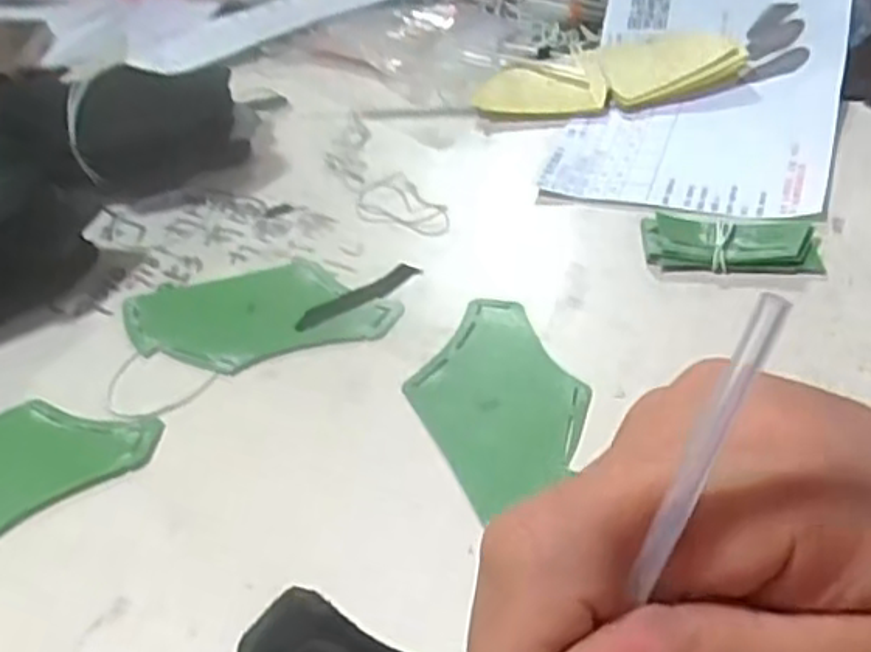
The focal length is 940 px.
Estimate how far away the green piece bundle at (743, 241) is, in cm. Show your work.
Opposite edges: (641, 241), (817, 248)
True size ~ 8.3 cm
Size in pixels = sqrt((817 - 641)**2 + (248 - 241)**2) = 176 px
Distance = focal length * true size / size in pixels = 940 * 8.3 / 176 = 44.3 cm
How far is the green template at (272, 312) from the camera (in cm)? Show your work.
Opposite edges: (137, 350), (396, 301)
True size ~ 12.7 cm
Size in pixels = sqrt((396 - 137)**2 + (350 - 301)**2) = 264 px
Distance = focal length * true size / size in pixels = 940 * 12.7 / 264 = 45.2 cm
